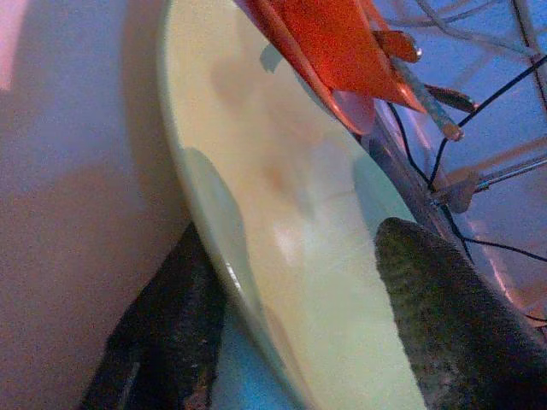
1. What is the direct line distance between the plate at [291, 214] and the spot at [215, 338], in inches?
3.5
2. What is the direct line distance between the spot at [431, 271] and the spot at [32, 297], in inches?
3.2
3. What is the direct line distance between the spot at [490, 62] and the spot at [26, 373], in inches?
22.8
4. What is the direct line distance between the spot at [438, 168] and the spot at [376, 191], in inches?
15.3
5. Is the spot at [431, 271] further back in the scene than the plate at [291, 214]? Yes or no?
no
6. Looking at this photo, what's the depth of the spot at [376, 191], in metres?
0.249
